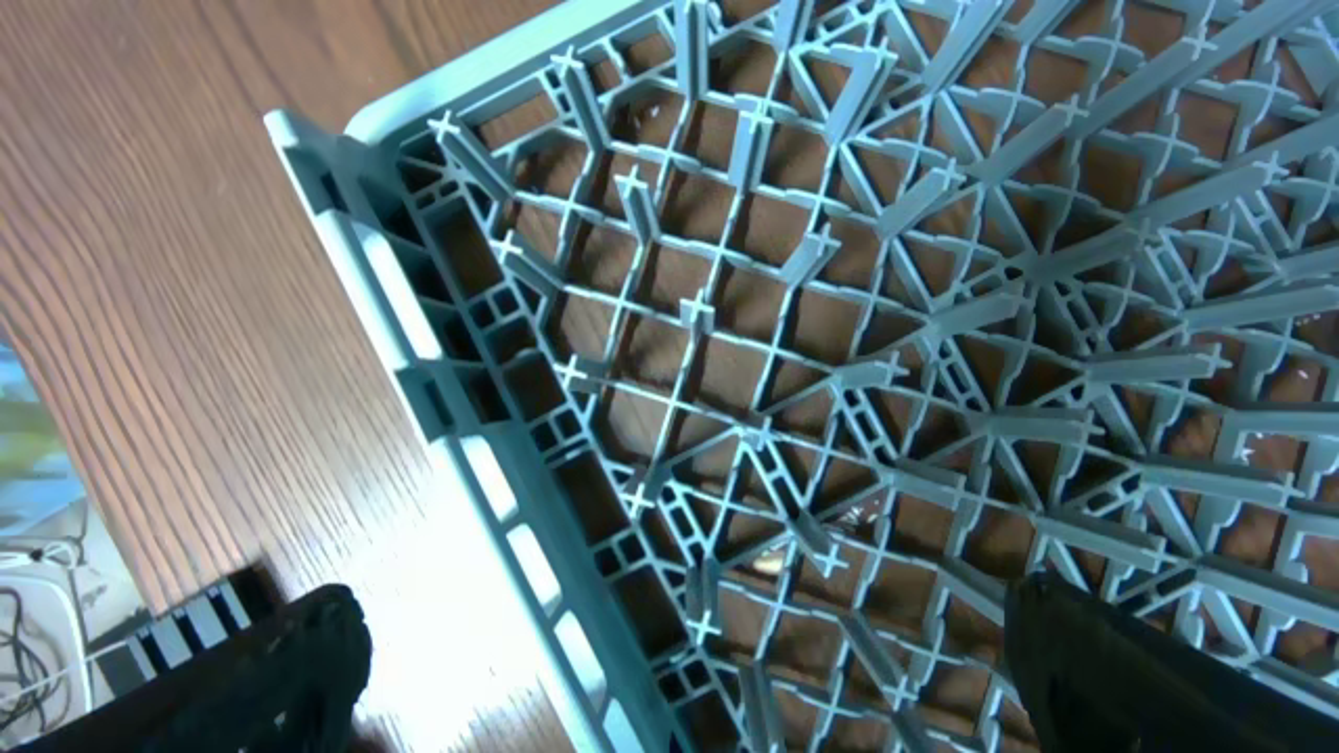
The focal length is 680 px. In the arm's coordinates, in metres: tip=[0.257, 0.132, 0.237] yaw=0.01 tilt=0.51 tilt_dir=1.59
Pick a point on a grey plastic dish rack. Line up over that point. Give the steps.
Grey plastic dish rack: pixel (1103, 306)
Spot straight below the gripper: (673, 477)
Offset right in the picture ≈ 0.203 m
Offset up in the picture ≈ 0.083 m
Picture right, in the arm's axes = (cos(yaw), sin(yaw)) = (cos(0.01), sin(0.01)) = (1.000, 0.010)
Picture up, in the arm's axes = (-sin(yaw), cos(yaw)) = (-0.010, 1.000)
Move = offset right * picture right + offset up * picture up = 0.203 * (1.000, 0.010) + 0.083 * (-0.010, 1.000) = (0.202, 0.085) m
Goal = tip + move = (0.257, 0.132) + (0.202, 0.085) = (0.459, 0.217) m
Length of the move = sqrt(0.202^2 + 0.085^2) = 0.219 m
Lined up before the move (within 0.02 m)? 0.219 >= 0.02, so no
